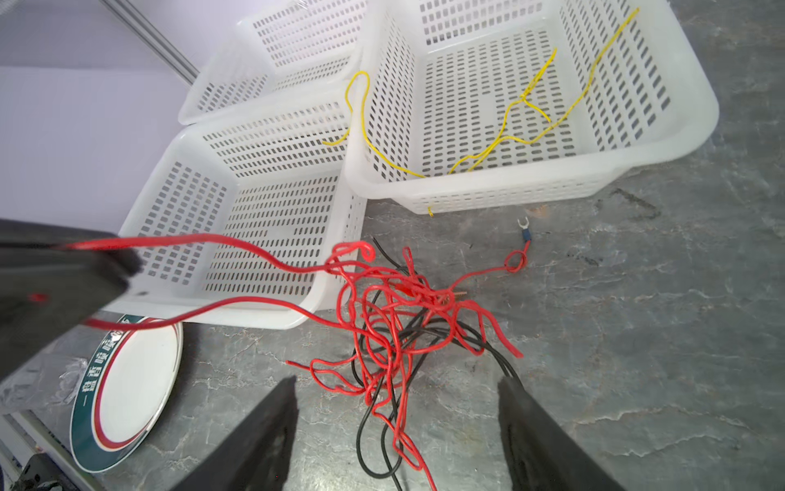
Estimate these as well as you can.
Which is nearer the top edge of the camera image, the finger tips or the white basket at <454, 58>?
the white basket at <454, 58>
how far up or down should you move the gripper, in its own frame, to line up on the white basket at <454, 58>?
up by 4.9 in
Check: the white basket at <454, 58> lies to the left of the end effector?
no
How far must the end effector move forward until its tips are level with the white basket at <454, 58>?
about 16.6 in
